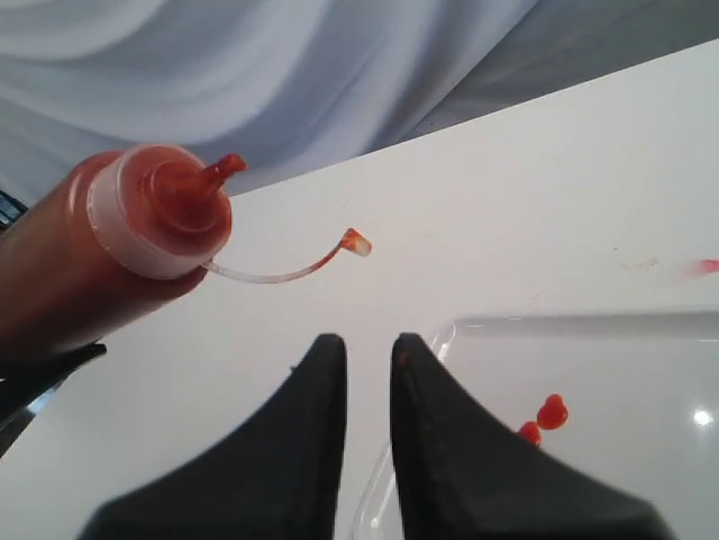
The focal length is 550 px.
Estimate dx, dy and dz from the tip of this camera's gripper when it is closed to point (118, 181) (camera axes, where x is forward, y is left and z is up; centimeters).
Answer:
(6.6, 8.2, 5.6)

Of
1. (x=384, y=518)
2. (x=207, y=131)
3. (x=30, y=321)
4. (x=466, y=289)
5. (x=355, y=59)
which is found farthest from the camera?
(x=207, y=131)

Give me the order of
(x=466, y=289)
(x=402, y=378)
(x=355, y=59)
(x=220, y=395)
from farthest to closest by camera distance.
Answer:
(x=355, y=59)
(x=220, y=395)
(x=466, y=289)
(x=402, y=378)

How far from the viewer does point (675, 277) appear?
375 mm

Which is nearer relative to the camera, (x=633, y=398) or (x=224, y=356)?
(x=633, y=398)

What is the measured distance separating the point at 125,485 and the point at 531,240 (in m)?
0.488

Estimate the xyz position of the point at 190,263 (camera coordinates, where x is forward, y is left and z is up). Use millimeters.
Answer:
(208, 63, -6)

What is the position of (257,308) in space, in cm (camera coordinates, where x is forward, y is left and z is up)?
(70.0, 12.9, -7.8)

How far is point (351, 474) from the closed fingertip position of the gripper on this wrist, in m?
0.331

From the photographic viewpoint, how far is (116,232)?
7.50 inches

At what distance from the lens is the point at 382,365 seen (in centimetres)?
48.7

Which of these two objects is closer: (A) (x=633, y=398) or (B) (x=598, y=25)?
(A) (x=633, y=398)

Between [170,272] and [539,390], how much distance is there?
10.51 inches

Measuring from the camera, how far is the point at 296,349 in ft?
1.919

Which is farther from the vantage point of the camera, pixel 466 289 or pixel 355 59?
pixel 355 59

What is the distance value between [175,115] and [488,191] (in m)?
1.189

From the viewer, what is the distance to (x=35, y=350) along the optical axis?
25.9cm

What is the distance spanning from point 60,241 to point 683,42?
1107 mm

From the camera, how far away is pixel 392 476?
1.291 ft

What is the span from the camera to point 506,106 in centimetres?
122.3

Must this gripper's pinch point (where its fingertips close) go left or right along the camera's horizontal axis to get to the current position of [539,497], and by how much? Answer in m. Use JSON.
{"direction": "right", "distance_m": 0.017}

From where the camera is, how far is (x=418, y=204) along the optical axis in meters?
0.648

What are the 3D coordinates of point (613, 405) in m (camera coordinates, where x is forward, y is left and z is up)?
(0.336, -0.153, -0.095)

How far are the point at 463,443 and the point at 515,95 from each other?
122.0 centimetres

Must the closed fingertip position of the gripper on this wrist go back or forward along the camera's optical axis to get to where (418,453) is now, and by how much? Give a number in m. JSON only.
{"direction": "back", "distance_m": 0.040}

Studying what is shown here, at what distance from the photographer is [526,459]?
6.9cm

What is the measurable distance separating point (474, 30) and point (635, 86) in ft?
2.013
